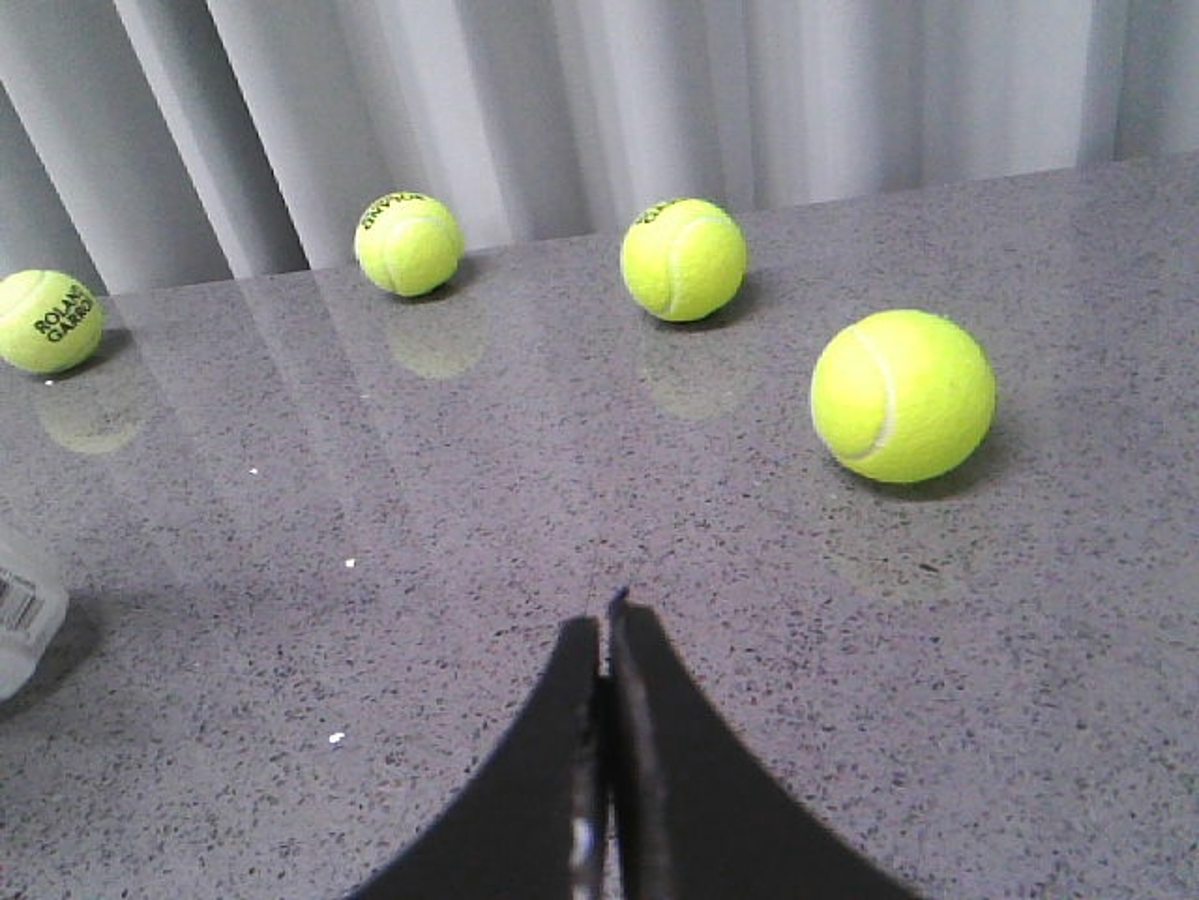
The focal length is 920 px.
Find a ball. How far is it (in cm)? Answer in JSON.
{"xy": [902, 383], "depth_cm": 33.3}
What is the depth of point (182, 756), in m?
0.321
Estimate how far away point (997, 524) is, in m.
0.338
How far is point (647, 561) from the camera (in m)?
0.357
